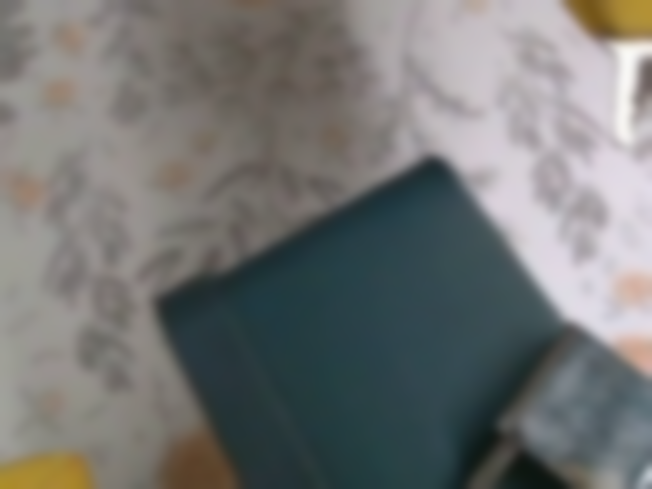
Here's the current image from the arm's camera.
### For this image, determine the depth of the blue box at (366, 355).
173 mm or so.

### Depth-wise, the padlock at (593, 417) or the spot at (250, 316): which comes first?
The padlock at (593, 417) sits closer.

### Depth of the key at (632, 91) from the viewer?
Close to 174 mm.

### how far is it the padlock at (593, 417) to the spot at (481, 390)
About 26 mm apart.

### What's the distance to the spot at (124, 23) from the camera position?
Maybe 365 mm.

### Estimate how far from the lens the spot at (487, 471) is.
Approximately 157 mm.

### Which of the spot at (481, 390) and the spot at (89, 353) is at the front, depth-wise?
Pretty sure it's the spot at (481, 390).

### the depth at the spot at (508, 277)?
Around 176 mm.

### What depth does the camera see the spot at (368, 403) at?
Roughly 169 mm from the viewpoint.

